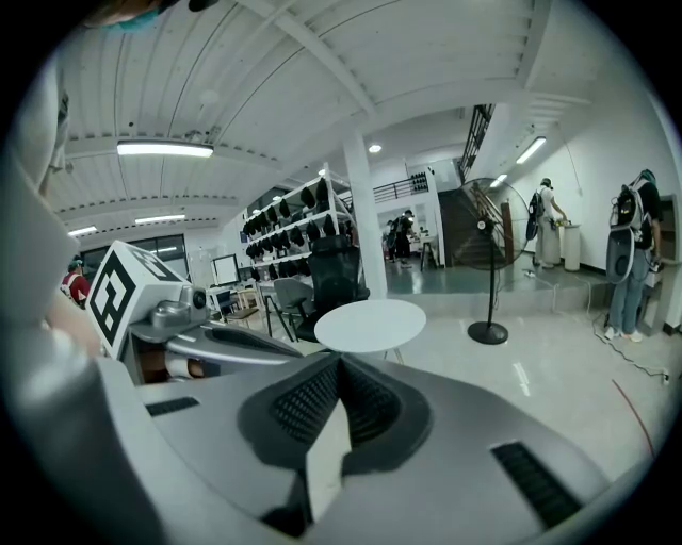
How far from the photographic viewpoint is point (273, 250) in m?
2.368

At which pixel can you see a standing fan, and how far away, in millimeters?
[489,333], 1154 millimeters

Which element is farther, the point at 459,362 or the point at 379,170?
the point at 379,170

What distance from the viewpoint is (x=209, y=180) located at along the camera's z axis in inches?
90.68

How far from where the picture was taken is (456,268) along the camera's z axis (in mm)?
2897

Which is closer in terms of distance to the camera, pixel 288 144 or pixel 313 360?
pixel 313 360

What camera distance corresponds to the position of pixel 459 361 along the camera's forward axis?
1.024 m

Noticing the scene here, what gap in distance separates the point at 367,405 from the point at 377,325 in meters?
0.578

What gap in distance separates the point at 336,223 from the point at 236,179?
2719mm

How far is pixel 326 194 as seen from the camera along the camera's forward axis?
162.8 cm

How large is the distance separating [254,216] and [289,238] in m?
0.937

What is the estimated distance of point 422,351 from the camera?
127.3cm

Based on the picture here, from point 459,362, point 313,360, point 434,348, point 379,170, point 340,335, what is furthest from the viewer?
point 379,170

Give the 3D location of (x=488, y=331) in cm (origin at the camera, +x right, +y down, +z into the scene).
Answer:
(138.4, 56.1, 118.6)

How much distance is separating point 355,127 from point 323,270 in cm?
204.1

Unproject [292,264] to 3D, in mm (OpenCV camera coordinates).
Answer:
(-720, -122, 2149)

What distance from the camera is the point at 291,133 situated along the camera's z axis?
1.857 m

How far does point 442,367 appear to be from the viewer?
1.019 metres
